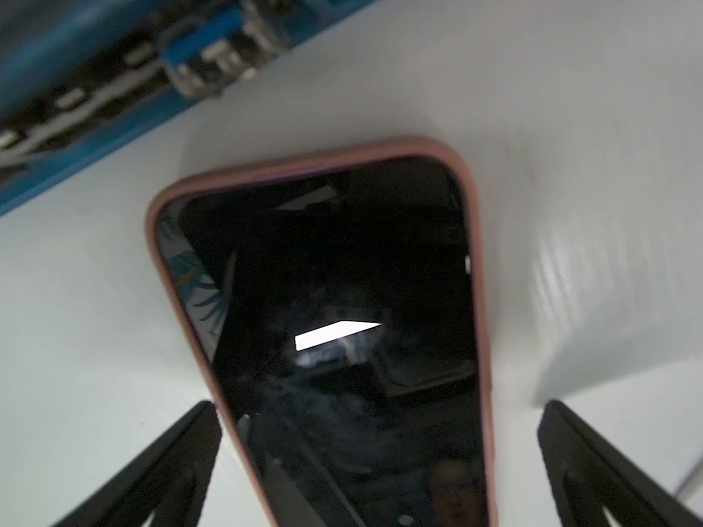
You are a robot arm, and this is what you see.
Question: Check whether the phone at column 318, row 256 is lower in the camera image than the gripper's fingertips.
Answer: No.

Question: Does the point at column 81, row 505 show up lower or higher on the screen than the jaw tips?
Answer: In the picture, the point at column 81, row 505 appears lower than the jaw tips.

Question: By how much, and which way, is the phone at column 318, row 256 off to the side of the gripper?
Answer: Best guess: 15 millimetres left.

